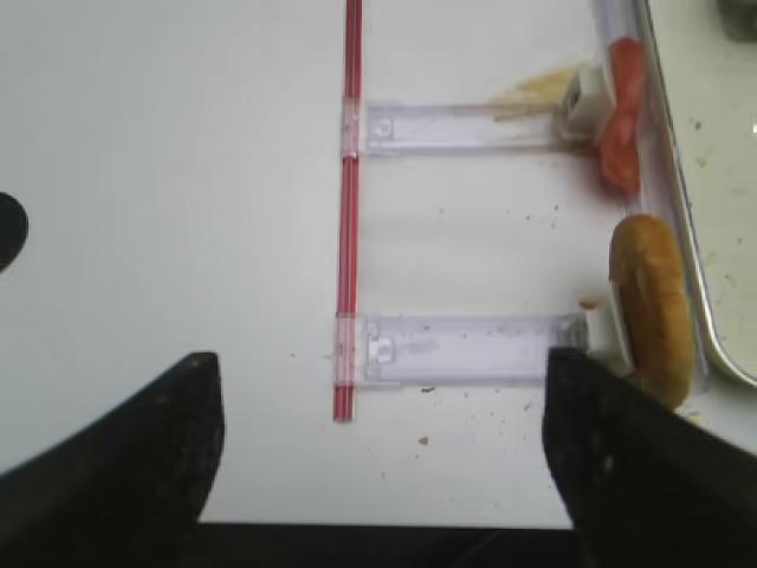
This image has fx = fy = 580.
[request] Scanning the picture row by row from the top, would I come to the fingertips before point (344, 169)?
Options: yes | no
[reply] no
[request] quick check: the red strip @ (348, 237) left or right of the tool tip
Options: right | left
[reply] left
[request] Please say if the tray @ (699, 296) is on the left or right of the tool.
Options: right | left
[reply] right
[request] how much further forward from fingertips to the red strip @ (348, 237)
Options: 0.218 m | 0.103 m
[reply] 0.218 m
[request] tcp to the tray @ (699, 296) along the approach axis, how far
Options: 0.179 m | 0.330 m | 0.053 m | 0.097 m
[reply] 0.179 m
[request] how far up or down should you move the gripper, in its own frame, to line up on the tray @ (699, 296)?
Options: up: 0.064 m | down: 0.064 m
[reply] down: 0.064 m
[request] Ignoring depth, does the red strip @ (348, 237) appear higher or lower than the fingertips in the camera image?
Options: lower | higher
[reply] higher
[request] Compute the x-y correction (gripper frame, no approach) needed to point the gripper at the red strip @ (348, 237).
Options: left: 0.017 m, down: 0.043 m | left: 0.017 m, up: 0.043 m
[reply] left: 0.017 m, down: 0.043 m
